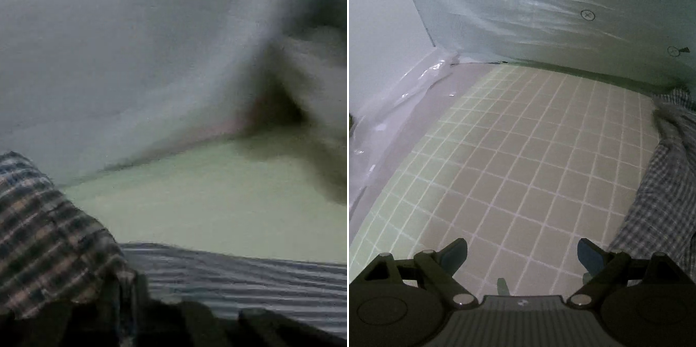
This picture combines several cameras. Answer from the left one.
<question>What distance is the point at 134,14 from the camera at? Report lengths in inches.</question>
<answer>14.4 in.</answer>
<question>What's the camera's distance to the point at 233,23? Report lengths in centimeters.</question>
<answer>44.6 cm.</answer>
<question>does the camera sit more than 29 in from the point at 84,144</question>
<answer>No.</answer>
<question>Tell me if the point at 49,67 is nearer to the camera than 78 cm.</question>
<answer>Yes.</answer>
